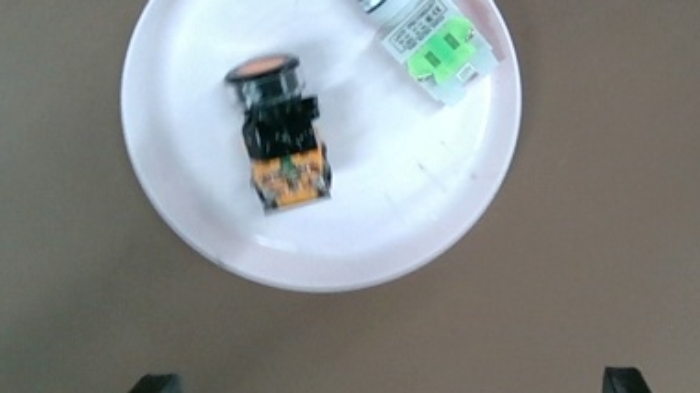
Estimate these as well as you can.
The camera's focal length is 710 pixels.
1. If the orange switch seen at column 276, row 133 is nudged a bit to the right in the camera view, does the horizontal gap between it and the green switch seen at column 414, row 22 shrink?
yes
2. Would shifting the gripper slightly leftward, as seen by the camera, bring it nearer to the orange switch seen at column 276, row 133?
yes
